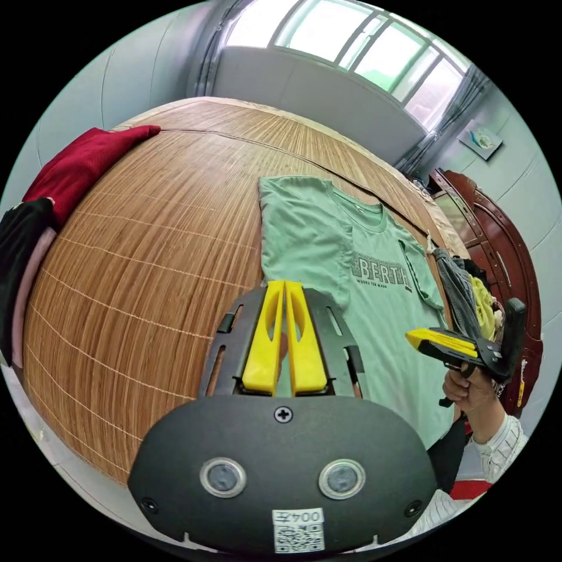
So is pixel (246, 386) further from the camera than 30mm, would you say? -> yes
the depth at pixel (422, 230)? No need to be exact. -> 524mm
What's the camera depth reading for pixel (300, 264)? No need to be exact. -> 221mm
